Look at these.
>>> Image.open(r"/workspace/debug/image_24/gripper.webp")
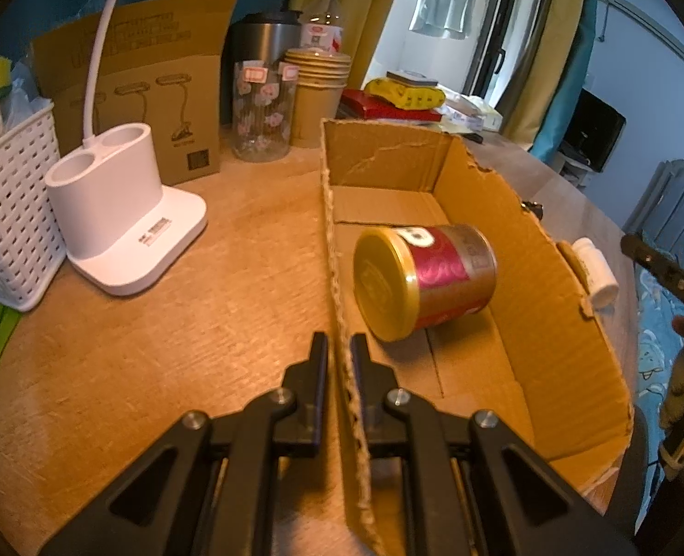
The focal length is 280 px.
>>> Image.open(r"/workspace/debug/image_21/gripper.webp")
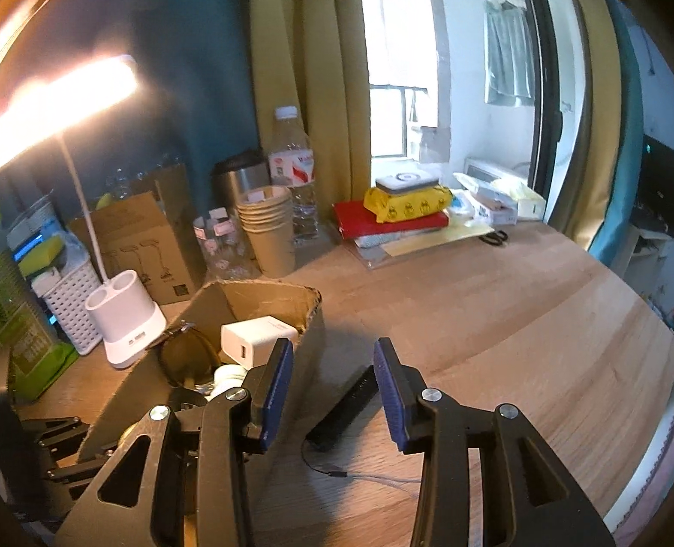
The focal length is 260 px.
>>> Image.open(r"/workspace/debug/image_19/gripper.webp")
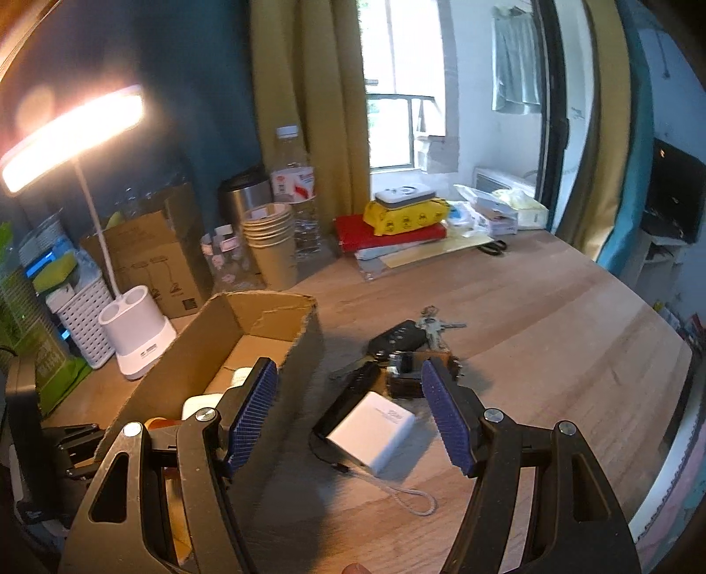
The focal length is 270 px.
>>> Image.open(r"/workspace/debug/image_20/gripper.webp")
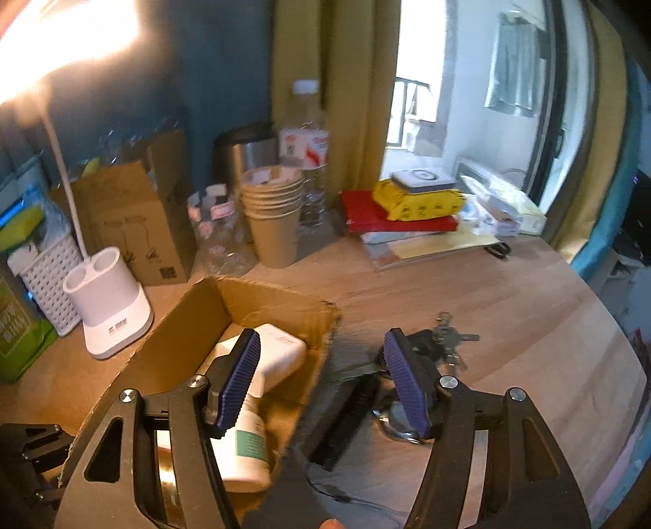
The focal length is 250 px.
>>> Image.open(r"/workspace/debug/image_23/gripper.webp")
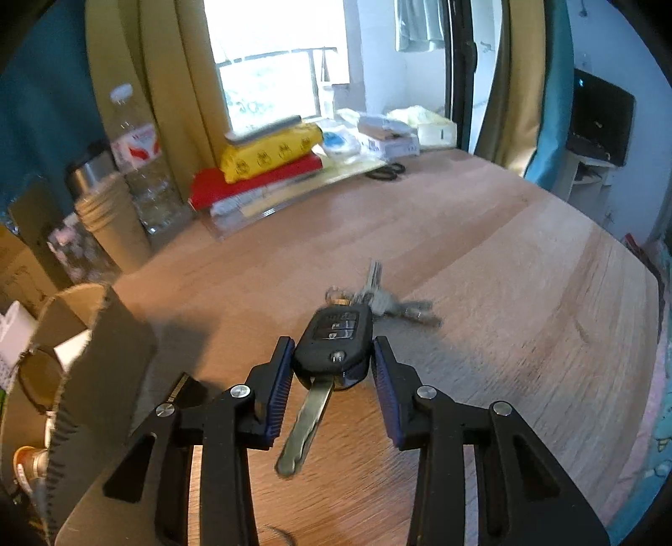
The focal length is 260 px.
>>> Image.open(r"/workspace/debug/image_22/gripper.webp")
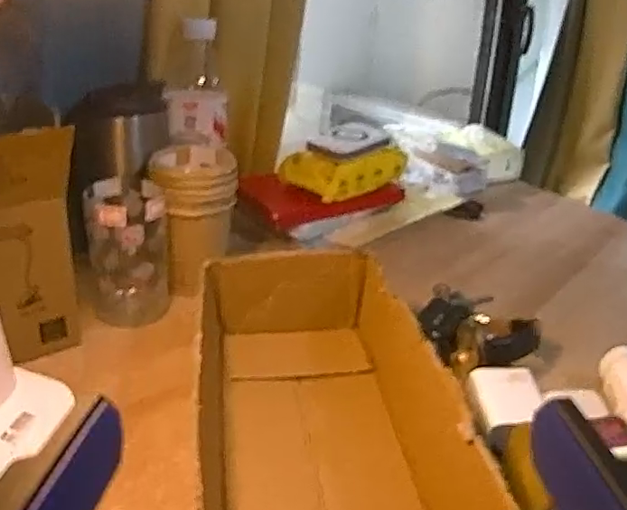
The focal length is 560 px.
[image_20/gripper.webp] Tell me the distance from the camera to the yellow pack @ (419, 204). 0.329 meters
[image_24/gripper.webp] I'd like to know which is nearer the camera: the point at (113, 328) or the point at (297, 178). The point at (113, 328)
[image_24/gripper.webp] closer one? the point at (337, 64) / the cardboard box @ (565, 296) The cardboard box @ (565, 296)
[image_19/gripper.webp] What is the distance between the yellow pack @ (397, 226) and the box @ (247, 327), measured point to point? 0.267 meters
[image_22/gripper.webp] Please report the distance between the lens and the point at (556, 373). 0.401 meters
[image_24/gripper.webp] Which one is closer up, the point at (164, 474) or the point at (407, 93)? The point at (164, 474)
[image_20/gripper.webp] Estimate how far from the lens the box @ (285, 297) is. 0.199 meters
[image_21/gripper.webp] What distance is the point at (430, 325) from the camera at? 0.272 meters
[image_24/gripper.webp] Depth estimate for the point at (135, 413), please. 0.099 meters
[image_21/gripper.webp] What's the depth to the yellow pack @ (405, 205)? 0.383 meters
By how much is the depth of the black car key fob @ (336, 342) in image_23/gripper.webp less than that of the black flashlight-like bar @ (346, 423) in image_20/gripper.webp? 0.053 meters
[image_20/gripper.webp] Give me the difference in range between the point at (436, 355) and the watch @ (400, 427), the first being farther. 0.046 meters
